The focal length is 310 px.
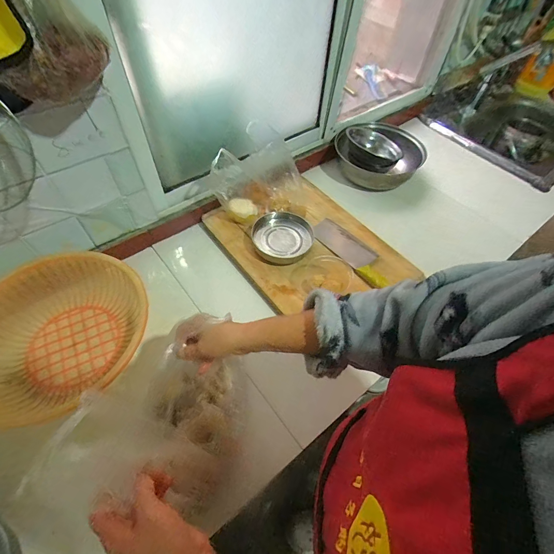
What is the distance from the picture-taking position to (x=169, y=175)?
72.1 cm

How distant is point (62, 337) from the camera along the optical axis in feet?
2.11

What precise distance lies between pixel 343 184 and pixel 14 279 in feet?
2.78

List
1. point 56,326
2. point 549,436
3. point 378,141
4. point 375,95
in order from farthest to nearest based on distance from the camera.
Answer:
point 375,95
point 378,141
point 56,326
point 549,436

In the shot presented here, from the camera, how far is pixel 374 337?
368 mm

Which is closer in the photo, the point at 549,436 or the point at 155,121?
the point at 549,436

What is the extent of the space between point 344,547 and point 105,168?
0.67 meters

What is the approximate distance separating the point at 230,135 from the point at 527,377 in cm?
71.8

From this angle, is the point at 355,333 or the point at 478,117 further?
the point at 478,117

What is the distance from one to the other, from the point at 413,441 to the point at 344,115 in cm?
110.3

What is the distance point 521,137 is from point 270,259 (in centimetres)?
95.1

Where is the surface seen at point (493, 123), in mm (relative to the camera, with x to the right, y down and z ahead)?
(805, -571, 1170)

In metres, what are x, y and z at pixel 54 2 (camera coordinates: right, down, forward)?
(-0.262, -0.323, 0.370)

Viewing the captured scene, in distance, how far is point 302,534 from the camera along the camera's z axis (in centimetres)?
100.2

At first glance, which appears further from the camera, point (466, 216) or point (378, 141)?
point (378, 141)

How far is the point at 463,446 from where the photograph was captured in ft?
0.69

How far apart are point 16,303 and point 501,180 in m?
1.27

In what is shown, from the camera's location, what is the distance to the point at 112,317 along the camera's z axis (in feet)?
2.22

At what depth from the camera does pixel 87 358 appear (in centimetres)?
62.5

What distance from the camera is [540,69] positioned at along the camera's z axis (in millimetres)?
1164

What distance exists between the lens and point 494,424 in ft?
0.66

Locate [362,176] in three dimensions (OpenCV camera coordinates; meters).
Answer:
(0.247, -0.289, 0.907)

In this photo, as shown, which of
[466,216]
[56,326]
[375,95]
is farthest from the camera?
[375,95]
